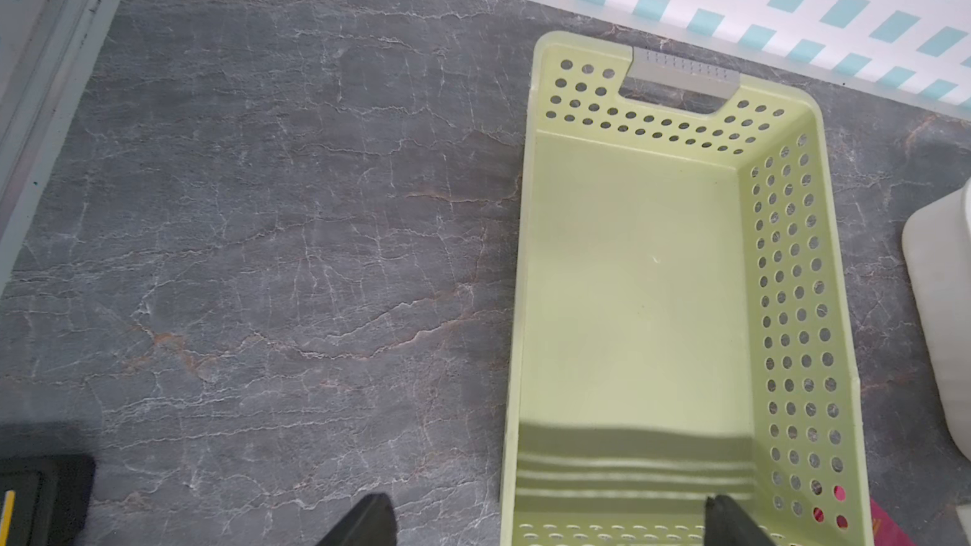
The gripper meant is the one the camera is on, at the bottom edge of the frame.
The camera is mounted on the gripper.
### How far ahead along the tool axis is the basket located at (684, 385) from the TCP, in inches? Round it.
7 inches

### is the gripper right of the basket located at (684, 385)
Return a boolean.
False

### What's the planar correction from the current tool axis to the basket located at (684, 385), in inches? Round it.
Right by 4 inches / down by 5 inches

